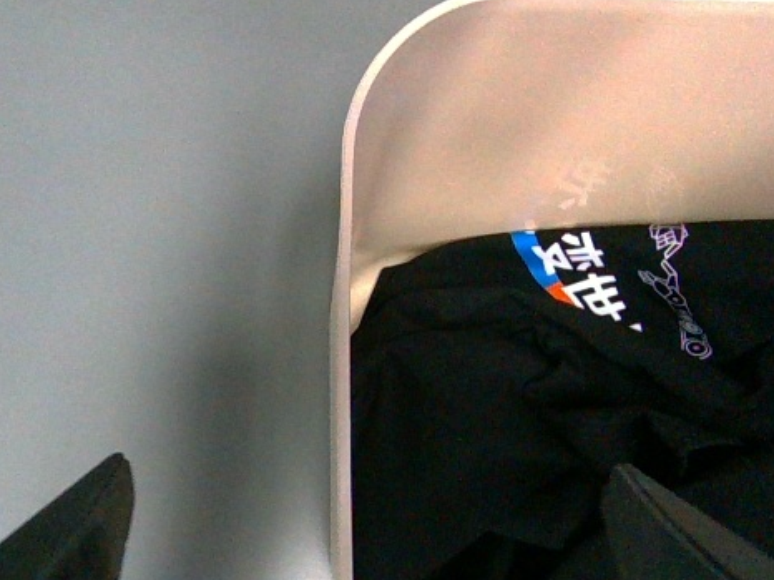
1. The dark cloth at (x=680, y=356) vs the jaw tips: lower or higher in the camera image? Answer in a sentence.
In the camera image, the dark cloth at (x=680, y=356) appears higher than the jaw tips.
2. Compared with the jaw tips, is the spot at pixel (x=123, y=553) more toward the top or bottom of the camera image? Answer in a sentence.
The spot at pixel (x=123, y=553) is nearer the bottom of the camera image than the jaw tips.
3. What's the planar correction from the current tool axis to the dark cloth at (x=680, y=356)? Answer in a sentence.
Go 0.182 m right and 0.098 m down.
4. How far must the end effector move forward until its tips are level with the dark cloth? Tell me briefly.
Roughly 0.208 m.
